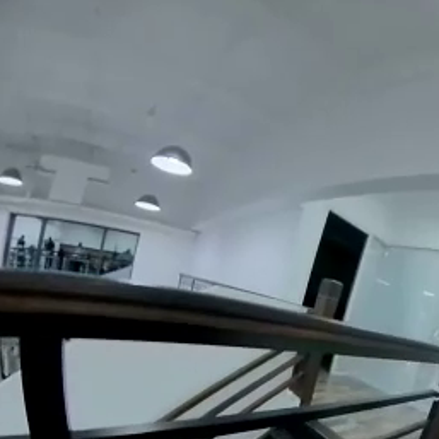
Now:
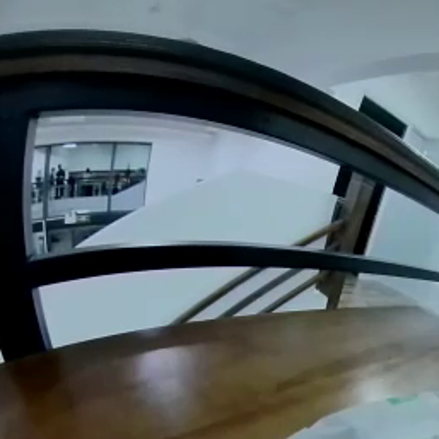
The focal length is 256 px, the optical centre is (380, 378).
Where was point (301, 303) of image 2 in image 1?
[278, 403]
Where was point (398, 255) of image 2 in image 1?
hidden
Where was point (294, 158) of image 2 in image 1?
[269, 265]
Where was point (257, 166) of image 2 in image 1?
[236, 269]
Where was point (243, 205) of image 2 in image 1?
hidden
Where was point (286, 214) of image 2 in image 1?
hidden
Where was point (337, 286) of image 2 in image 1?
[310, 386]
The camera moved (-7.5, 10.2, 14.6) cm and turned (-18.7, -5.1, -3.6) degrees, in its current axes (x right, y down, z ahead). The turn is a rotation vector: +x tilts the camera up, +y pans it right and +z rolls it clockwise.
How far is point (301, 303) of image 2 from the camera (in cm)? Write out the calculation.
Match in image 1: (278, 403)
Lens distortion: too large to triangulate
Depth ≈ 219.5 cm
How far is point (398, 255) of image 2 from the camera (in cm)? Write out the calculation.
Match in image 1: hidden, so can't triangulate
Depth ≈ 359.2 cm
